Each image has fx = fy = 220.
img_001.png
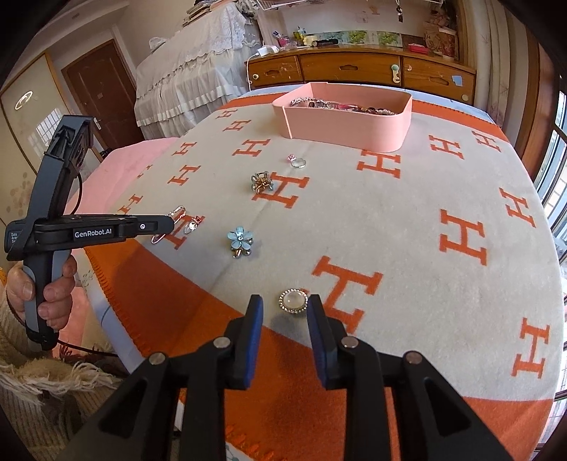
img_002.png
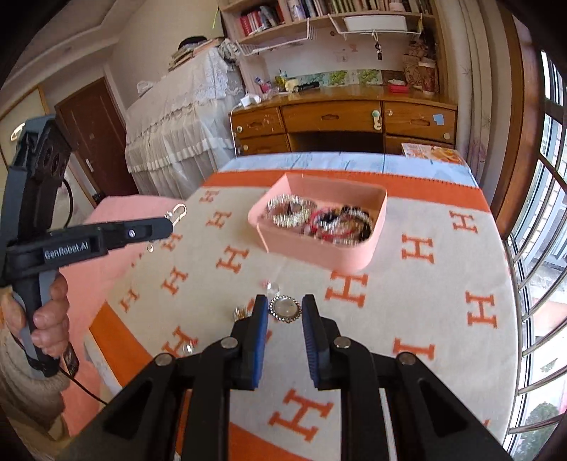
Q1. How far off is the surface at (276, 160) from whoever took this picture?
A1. The depth is 21.1 inches.

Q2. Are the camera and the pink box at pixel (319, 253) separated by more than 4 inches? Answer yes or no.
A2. Yes

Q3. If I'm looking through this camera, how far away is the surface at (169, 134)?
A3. Approximately 49.3 inches.

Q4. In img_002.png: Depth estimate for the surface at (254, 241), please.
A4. It's roughly 13.3 inches from the lens.

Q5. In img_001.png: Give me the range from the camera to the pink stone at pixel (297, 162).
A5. 9.0 inches, roughly.

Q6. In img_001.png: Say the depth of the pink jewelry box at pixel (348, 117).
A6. Its depth is about 7.7 inches.

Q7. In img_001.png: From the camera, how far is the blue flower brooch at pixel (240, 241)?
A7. Looks like 6.5 inches.

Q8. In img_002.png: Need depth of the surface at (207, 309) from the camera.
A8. Around 10.5 inches.

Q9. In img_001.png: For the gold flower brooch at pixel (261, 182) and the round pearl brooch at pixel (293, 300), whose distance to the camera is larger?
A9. The farther one is the gold flower brooch.

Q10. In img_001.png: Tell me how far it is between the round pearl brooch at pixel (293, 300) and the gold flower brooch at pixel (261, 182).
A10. They're about 4.7 inches apart.

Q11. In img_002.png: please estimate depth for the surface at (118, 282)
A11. It's roughly 14.2 inches from the lens.

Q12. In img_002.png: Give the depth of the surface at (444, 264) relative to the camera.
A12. 8.6 inches from the camera.

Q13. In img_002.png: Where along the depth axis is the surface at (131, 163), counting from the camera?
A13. About 68.8 inches from the camera.

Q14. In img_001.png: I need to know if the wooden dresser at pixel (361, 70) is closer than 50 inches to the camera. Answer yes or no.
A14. Yes

